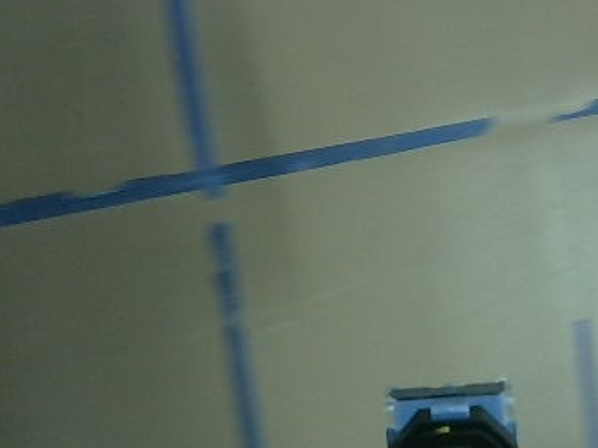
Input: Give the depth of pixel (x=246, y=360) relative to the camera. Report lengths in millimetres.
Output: 412 mm
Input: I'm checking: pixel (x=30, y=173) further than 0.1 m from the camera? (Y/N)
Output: Y
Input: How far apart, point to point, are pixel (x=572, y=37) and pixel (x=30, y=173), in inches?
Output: 13.9 in
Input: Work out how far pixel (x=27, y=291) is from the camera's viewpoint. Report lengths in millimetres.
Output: 365 mm
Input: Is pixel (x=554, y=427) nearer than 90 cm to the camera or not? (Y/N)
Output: Y
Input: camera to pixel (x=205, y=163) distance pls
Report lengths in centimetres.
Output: 40.5 cm
